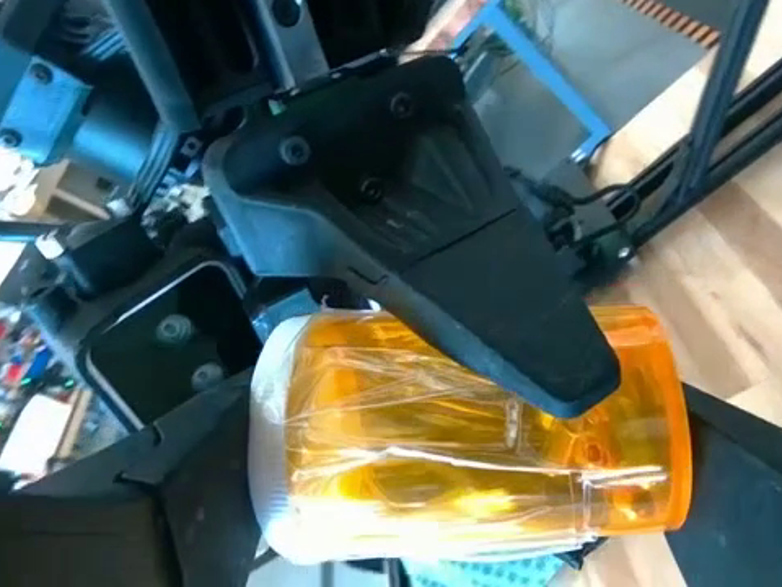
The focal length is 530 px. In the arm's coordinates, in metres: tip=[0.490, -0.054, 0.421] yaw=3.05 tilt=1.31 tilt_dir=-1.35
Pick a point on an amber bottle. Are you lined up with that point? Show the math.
Amber bottle: pixel (478, 428)
Spot straight below the gripper: (464, 390)
Error right in the picture ≈ 0.011 m
Error up in the picture ≈ -0.018 m
Picture right, in the arm's axes = (cos(yaw), sin(yaw)) = (cos(3.05), sin(3.05)) = (-0.996, 0.091)
Picture up, in the arm's axes = (-sin(yaw), cos(yaw)) = (-0.091, -0.996)
Move = error right × picture right + error up × picture up = 0.011 × (-0.996, 0.091) + (-0.018) × (-0.091, -0.996) = (-0.009, 0.019) m
New position = tip + move = (0.490, -0.054) + (-0.009, 0.019) = (0.481, -0.035) m
Length of the move = √((-0.009)² + 0.019²) = 0.021 m
Lined up (within 0.02 m)? 0.021 ≥ 0.02, so no
